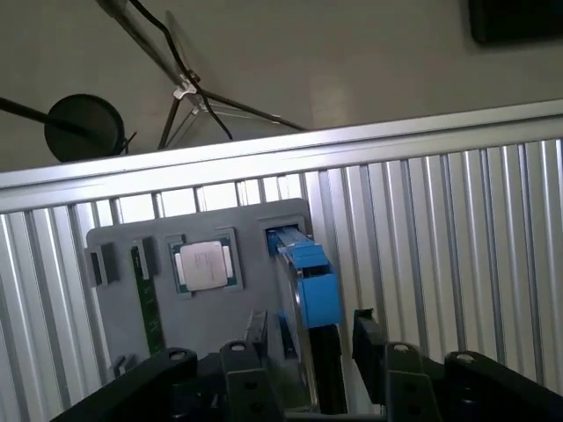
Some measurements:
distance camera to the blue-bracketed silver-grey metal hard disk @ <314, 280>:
177 mm
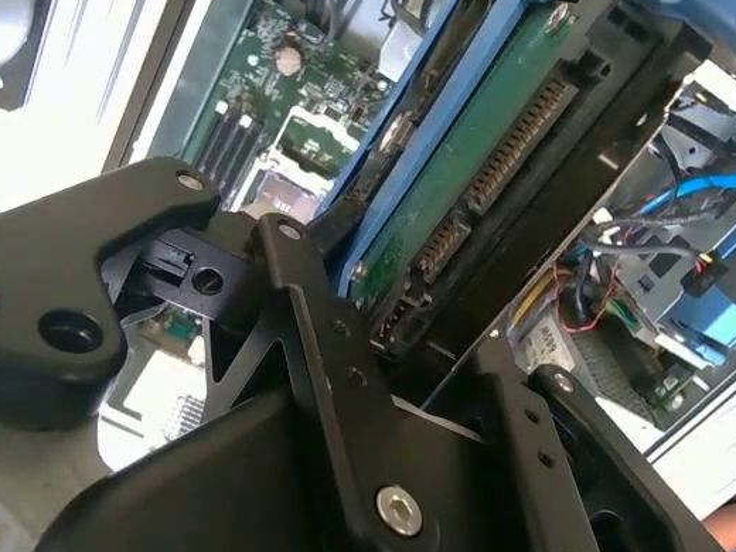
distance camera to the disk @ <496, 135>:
103 mm
